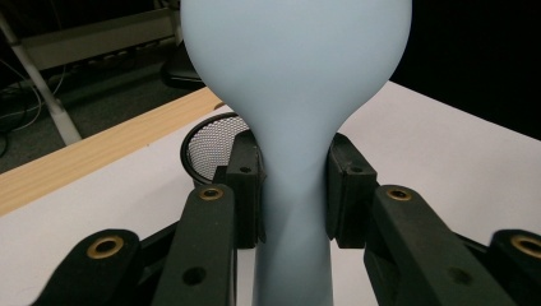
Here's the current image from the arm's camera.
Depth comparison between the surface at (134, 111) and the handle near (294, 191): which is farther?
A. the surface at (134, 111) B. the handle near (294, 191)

A.

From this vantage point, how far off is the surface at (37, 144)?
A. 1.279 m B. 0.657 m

A.

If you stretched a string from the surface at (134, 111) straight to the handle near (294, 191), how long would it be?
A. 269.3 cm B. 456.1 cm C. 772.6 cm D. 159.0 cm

D.

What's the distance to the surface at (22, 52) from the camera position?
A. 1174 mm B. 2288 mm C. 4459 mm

A.

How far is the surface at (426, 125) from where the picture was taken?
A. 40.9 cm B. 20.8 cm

A.

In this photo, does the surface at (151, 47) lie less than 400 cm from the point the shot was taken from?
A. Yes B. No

A.

